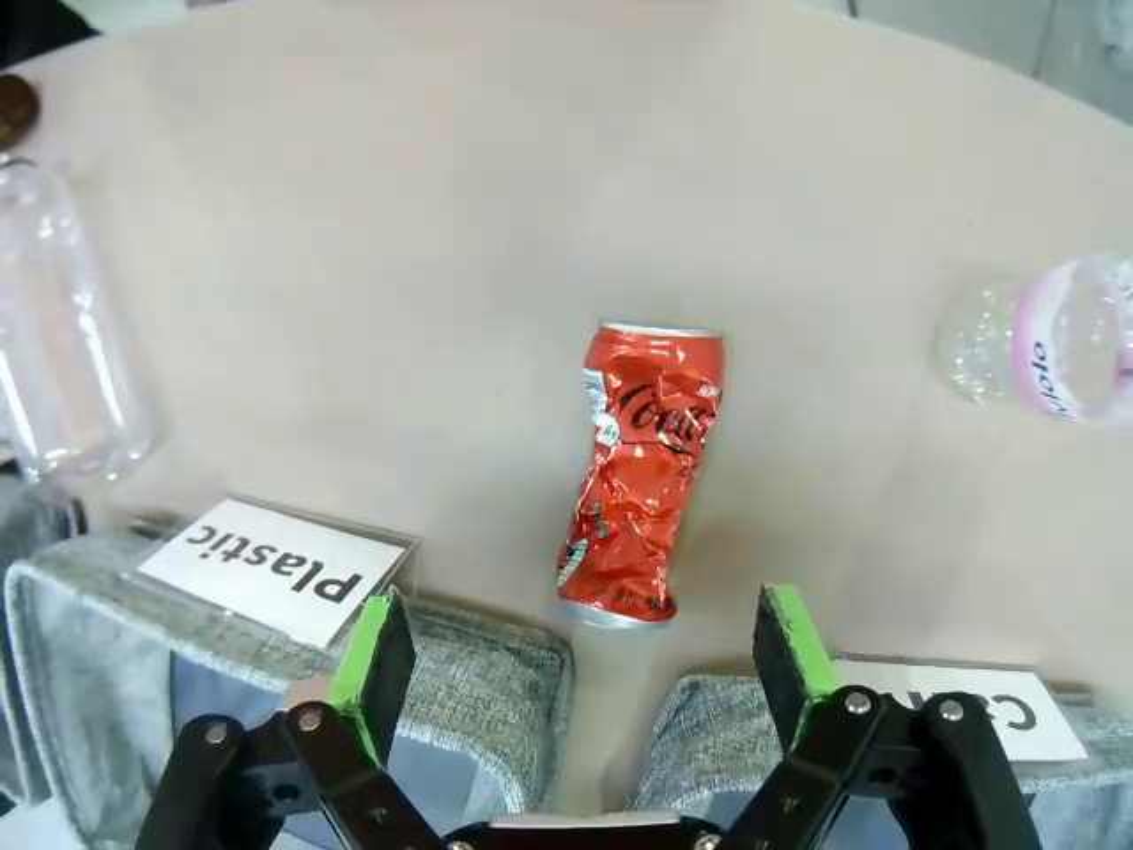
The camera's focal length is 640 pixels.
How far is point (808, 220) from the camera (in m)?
0.264
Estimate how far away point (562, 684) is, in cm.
28.8
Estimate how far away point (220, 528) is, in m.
0.293
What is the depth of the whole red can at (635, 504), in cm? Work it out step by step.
Physical size ≈ 11.3 cm
Endpoints: (619, 620), (660, 329)
Size in the image = √((660 − 619)² + (620 − 329)²) = 294 px
Distance from the camera = focal length × physical size ÷ size in the image = 640 × 11.3 ÷ 294 = 24.6 cm
